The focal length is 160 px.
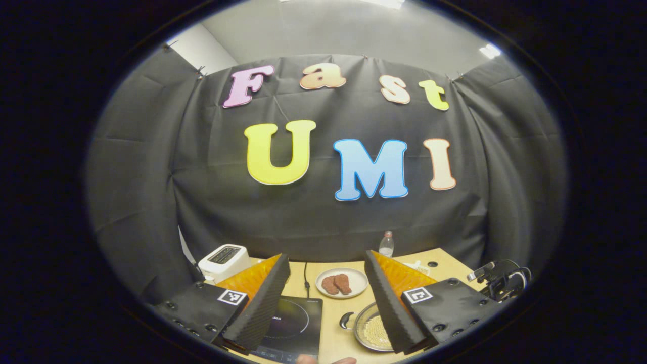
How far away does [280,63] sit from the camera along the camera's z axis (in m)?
0.659

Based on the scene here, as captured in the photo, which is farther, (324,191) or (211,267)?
(324,191)

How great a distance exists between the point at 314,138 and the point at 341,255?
2.170ft

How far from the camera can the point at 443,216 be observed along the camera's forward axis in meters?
0.709

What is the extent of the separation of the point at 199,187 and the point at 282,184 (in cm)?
48.9

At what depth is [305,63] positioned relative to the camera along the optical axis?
0.662 m

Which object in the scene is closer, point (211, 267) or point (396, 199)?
point (211, 267)

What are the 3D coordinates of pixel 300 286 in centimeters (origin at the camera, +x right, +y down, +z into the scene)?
(-9.4, 48.7, 53.4)

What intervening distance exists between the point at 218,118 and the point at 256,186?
0.492 metres

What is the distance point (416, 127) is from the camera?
0.697 meters

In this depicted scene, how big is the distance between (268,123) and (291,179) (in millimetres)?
323

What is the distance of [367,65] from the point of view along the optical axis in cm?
66.0

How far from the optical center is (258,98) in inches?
26.42

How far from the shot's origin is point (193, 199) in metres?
0.699

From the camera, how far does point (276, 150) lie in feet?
2.290

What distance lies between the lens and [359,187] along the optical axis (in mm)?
722

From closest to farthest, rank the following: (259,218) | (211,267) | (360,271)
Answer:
(211,267) → (360,271) → (259,218)

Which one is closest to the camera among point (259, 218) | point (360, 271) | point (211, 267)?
point (211, 267)

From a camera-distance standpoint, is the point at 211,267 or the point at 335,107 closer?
the point at 211,267

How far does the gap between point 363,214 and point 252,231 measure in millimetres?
556

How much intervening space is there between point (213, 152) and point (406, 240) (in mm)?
1140

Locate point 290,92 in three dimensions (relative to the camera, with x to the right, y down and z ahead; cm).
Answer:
(-16.0, -50.8, 67.4)

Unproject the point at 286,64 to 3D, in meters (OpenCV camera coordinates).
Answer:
(-0.208, -0.757, 0.660)
